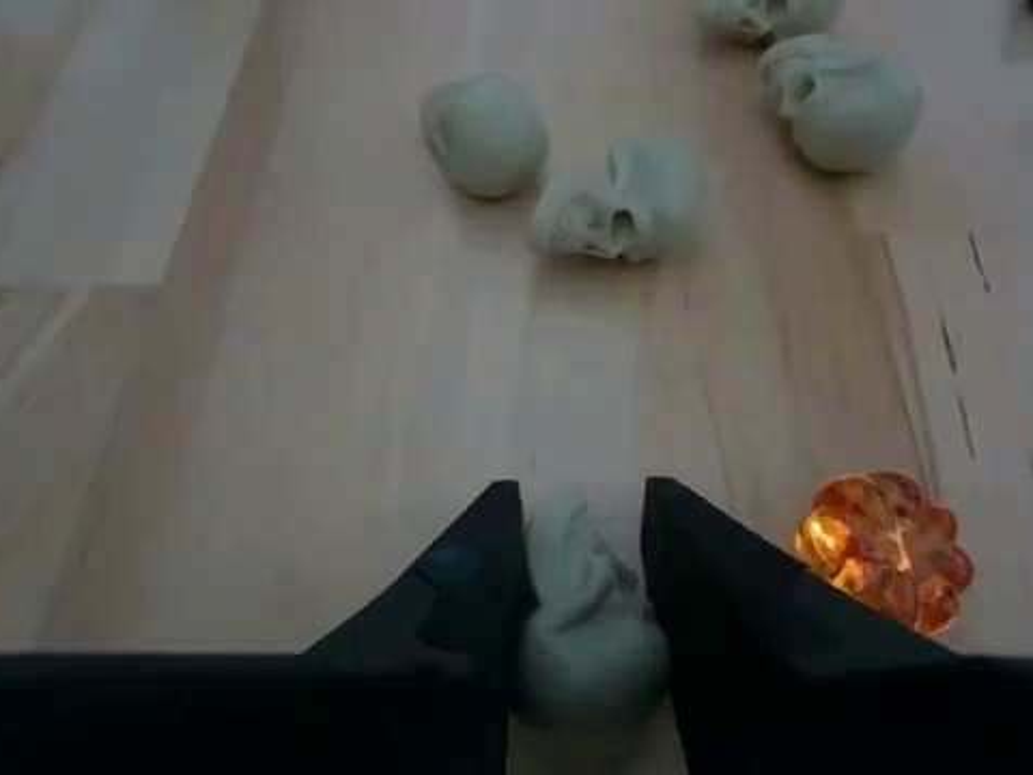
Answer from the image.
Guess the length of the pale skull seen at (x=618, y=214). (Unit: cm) 2.8 centimeters.
